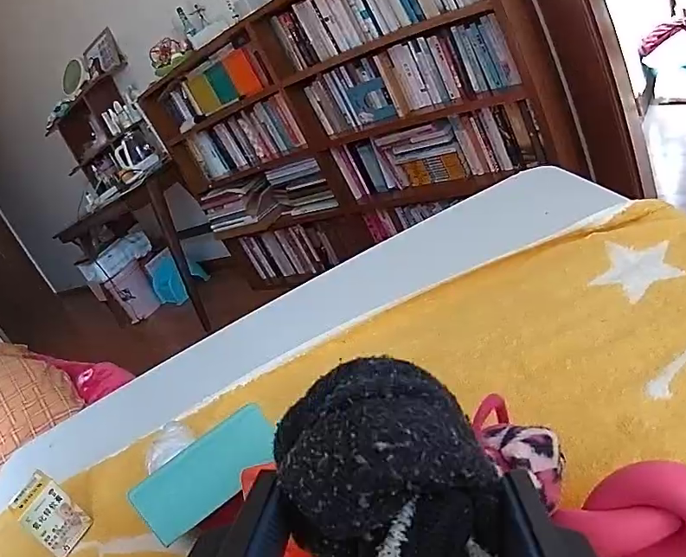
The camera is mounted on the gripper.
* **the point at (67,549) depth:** 33.3 cm
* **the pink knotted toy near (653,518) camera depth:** 13.2 cm
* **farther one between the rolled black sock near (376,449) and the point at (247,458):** The point at (247,458)
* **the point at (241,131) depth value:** 204.9 cm
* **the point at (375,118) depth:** 165.9 cm
